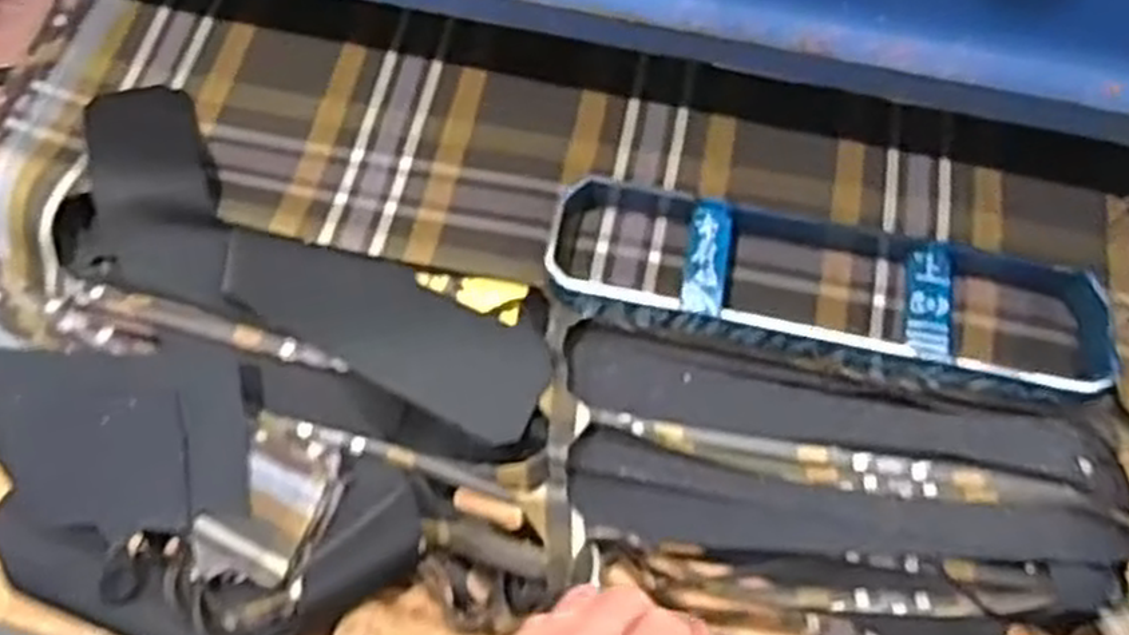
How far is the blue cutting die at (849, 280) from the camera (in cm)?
47.4
